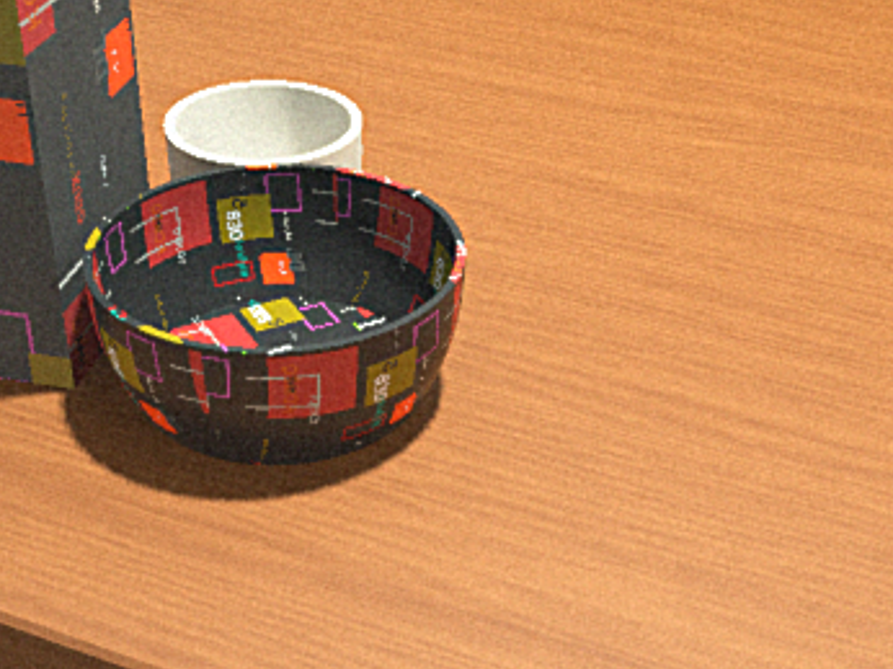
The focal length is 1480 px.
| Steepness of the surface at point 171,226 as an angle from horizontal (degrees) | 84 |
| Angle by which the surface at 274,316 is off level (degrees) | 0 |
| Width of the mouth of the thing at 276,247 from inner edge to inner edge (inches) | 4.2 |
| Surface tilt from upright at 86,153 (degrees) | 0 |
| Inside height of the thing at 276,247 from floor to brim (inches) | 1.7 |
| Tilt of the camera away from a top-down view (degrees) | 57 |
